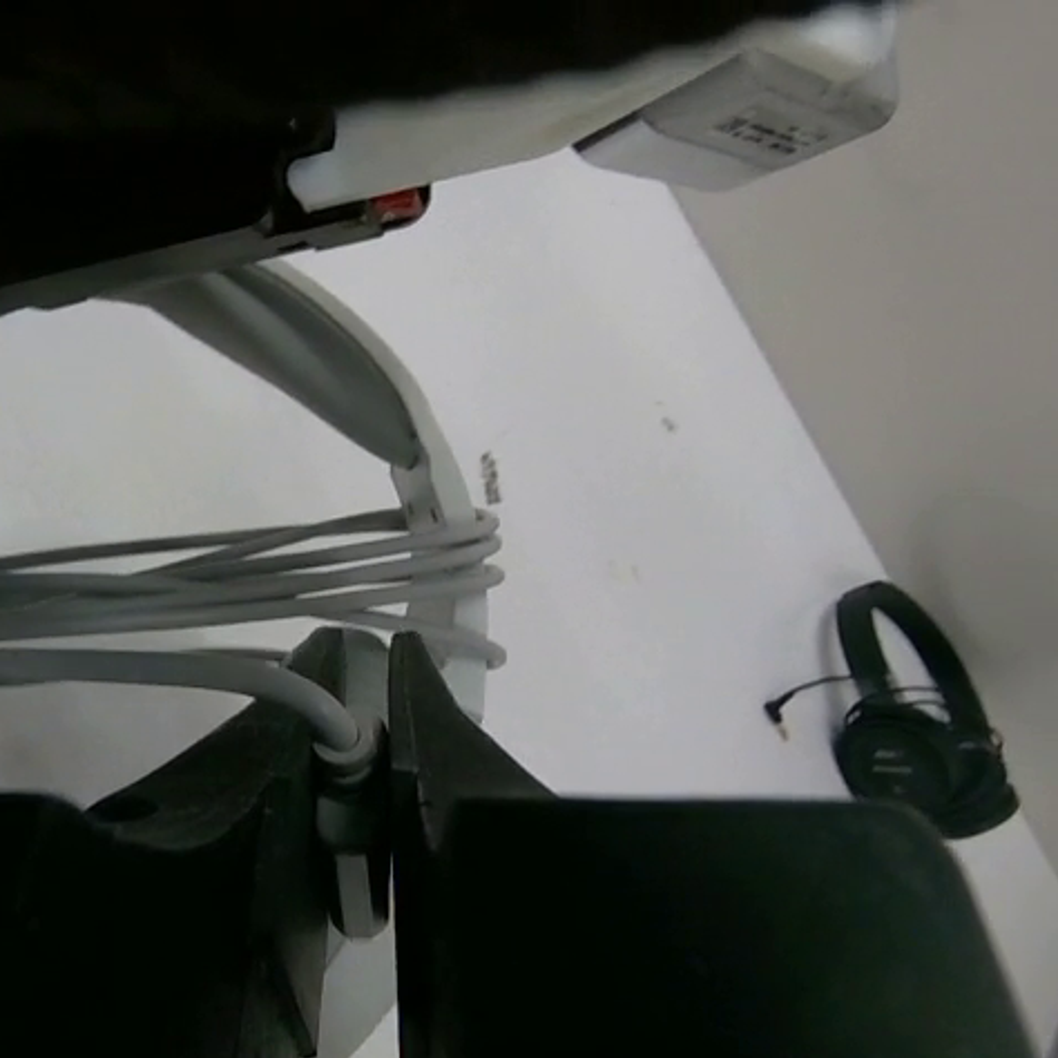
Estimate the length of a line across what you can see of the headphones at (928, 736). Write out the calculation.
Real size ≈ 13.8 cm
Edges: (846, 664), (1013, 811)
Size in pixels = sqrt((1013 - 846)^2 + (811 - 664)^2) = 222 px
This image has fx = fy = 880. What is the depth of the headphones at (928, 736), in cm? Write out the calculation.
Depth = focal length * real size / size in pixels = 880 * 13.8 / 222 = 54.7 cm
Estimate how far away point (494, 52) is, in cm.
9.1
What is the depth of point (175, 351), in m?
0.421
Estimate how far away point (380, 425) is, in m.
0.201
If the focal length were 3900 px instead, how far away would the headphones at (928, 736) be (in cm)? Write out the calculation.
Depth = focal length * real size / size in pixels = 3900 * 13.8 / 222 = 242.4 cm
